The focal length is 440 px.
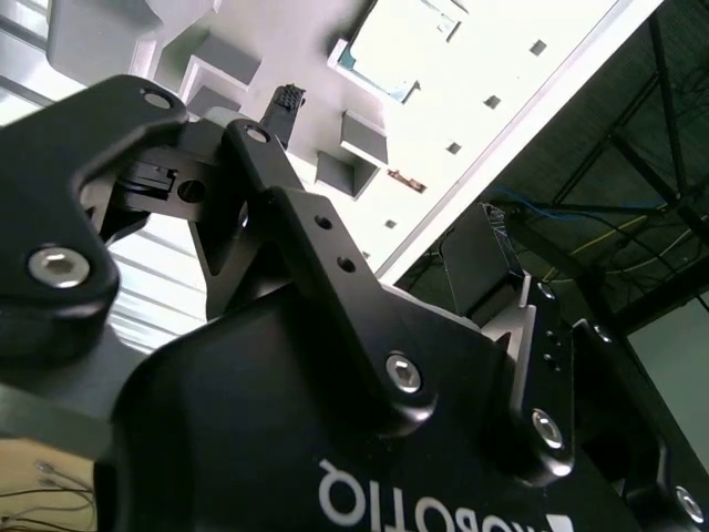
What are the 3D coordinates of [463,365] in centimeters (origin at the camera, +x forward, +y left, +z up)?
(9.1, -2.3, -2.1)

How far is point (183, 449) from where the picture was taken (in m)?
0.054

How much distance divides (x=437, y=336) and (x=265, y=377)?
0.042 metres

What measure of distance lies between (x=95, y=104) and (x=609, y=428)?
13.7 cm

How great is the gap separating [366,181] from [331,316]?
0.228 m

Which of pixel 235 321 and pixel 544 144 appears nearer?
pixel 235 321

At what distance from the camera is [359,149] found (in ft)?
0.894

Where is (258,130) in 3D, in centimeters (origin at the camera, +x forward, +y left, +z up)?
(11.4, 2.4, 3.5)

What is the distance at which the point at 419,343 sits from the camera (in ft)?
0.295

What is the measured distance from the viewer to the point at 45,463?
911mm

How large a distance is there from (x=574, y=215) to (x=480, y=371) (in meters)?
1.274

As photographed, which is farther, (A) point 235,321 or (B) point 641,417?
(B) point 641,417

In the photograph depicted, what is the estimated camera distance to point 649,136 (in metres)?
1.070

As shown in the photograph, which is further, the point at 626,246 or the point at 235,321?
the point at 626,246

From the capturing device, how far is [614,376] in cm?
11.0

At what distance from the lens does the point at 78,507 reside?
3.477 feet

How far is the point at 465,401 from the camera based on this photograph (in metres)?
0.084
